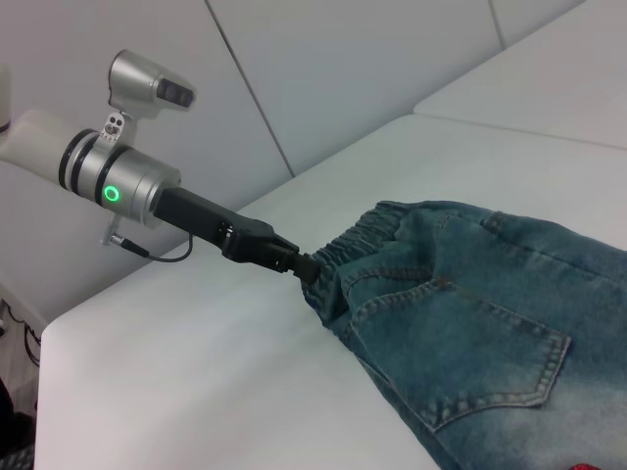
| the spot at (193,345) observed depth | 57.5 centimetres |
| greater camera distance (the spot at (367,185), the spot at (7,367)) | The spot at (7,367) |
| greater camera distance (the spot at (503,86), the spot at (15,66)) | The spot at (503,86) |
